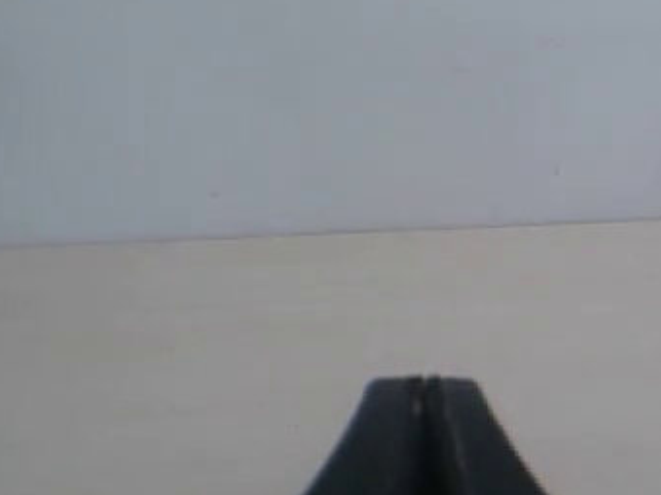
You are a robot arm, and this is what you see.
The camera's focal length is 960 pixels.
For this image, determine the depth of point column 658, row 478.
44.7 cm, roughly.
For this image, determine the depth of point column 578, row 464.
46.0 cm, roughly.
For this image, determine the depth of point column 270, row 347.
57.0 cm, roughly.
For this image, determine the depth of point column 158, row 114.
67.7 cm, roughly.
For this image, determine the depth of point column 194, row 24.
64.9 cm, roughly.
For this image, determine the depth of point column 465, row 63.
66.8 cm, roughly.
